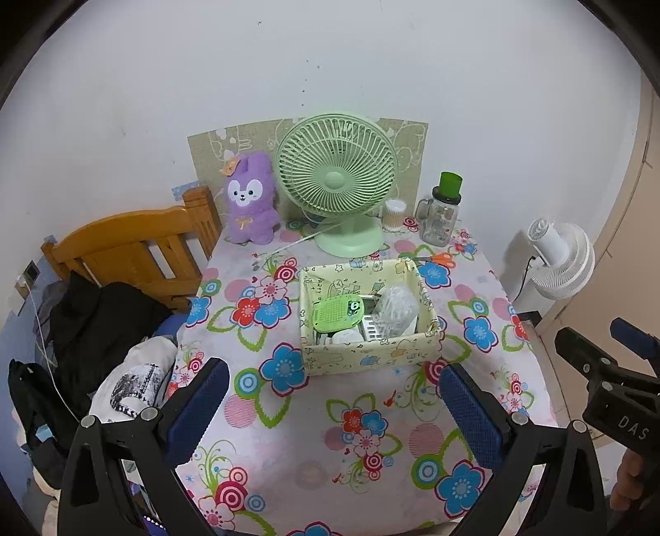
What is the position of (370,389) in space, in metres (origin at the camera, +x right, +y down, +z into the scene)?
(0.060, 0.160, 0.377)

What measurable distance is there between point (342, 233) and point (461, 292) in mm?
312

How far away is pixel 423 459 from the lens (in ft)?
0.966

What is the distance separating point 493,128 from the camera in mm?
484

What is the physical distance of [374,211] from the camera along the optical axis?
69.4 cm

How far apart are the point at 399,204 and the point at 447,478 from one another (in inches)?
23.82

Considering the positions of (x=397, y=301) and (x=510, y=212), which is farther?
(x=510, y=212)

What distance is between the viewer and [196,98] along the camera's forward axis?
0.407 m

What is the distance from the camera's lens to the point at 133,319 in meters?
0.684

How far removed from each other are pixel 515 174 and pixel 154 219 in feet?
3.631

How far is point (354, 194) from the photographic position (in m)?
0.420

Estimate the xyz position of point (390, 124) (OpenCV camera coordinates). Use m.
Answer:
(0.140, -0.395, 0.507)

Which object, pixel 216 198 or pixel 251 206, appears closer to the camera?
pixel 251 206

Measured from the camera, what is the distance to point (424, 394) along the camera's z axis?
0.365m

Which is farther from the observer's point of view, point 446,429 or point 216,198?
point 216,198

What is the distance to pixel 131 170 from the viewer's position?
1.637 feet

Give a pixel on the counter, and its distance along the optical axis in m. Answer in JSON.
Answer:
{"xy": [371, 445], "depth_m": 0.316}

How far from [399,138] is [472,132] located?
21.3cm
